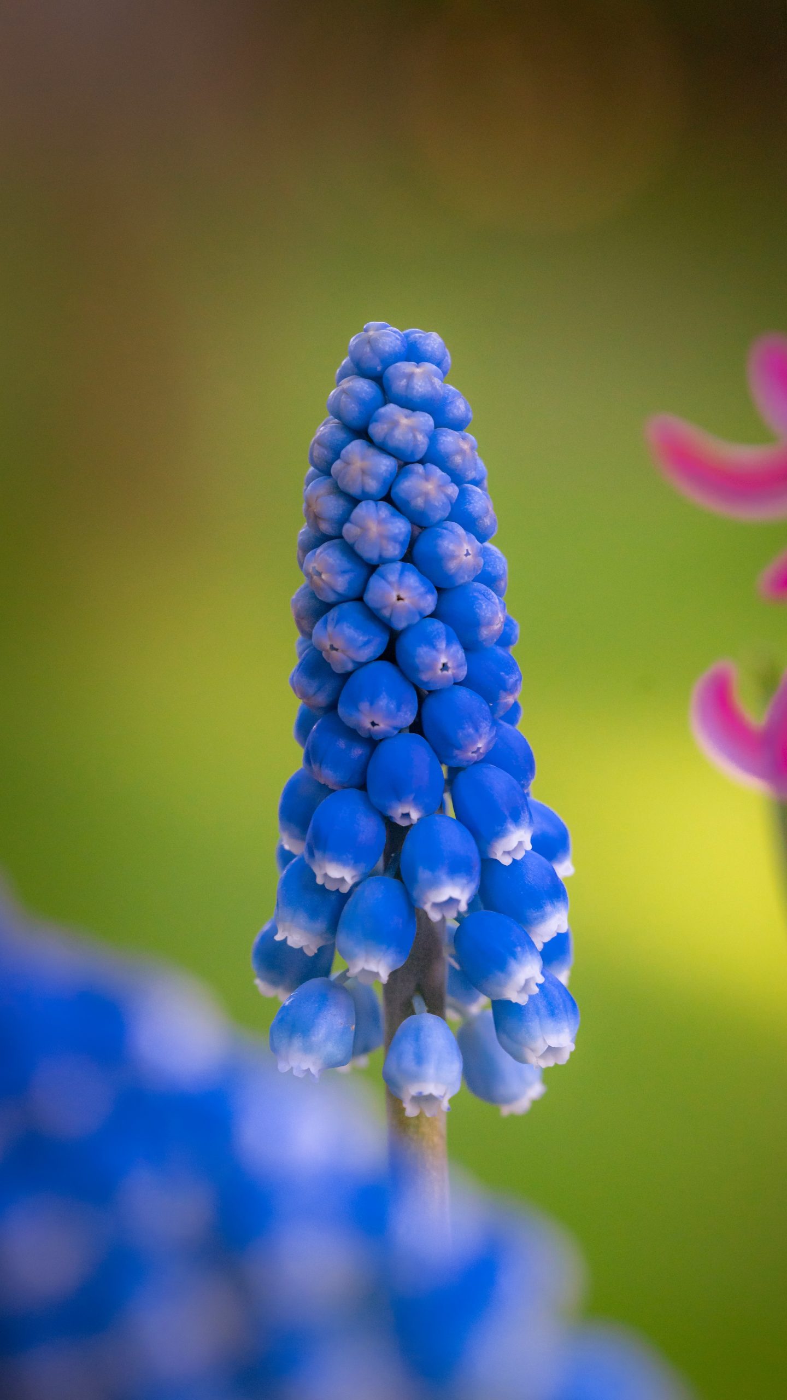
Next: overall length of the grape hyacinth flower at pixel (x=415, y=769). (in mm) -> 49 mm
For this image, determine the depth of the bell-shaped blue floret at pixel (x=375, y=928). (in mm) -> 65 mm
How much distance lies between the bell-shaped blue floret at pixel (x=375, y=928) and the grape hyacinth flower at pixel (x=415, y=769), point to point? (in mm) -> 9 mm
